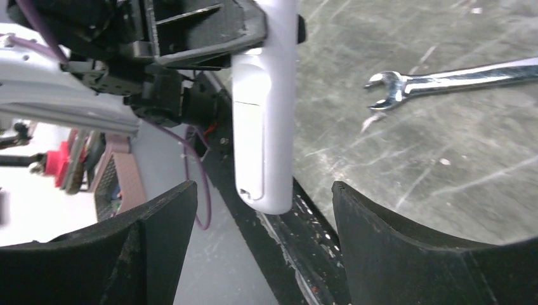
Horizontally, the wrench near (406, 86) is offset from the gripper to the right.
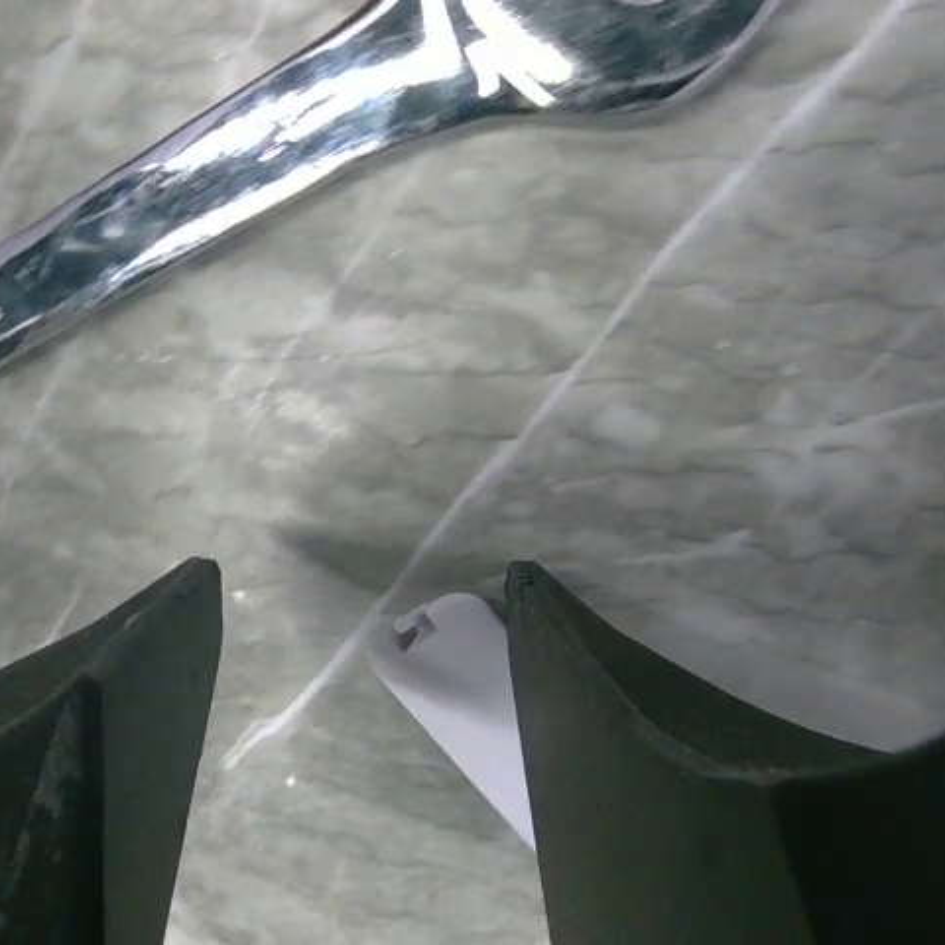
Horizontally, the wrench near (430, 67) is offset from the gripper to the right.
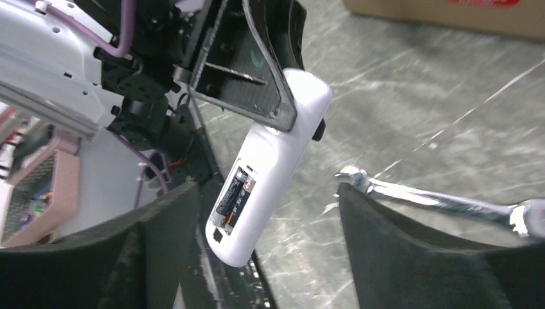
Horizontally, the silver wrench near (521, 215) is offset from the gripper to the right.
